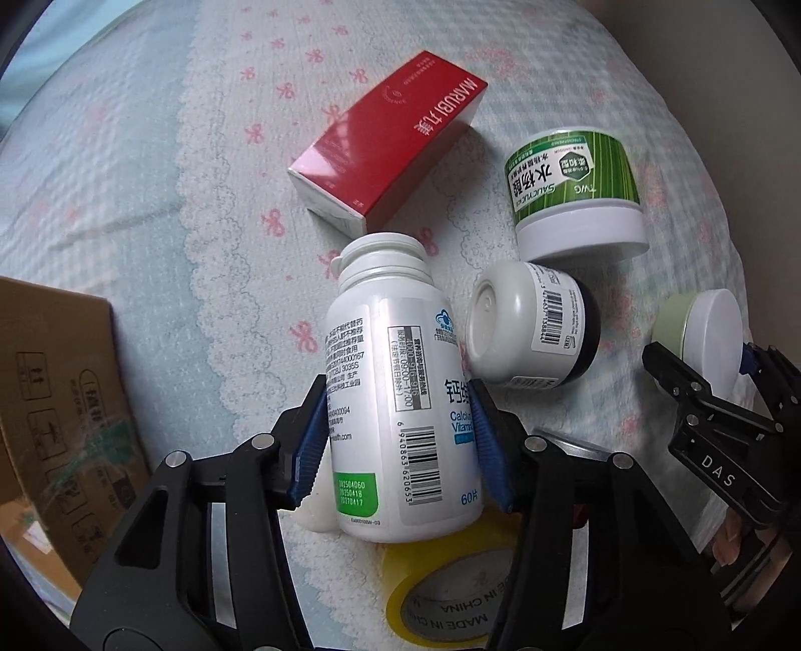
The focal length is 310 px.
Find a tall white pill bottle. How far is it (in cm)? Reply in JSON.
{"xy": [396, 380], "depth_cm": 8.8}
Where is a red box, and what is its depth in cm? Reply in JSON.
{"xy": [391, 144], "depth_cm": 11.7}
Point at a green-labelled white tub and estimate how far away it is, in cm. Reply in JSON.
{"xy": [576, 190], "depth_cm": 10.2}
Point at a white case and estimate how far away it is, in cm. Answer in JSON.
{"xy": [315, 506], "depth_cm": 12.2}
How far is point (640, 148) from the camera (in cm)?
17.3
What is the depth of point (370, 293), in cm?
9.9
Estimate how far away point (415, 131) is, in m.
0.118
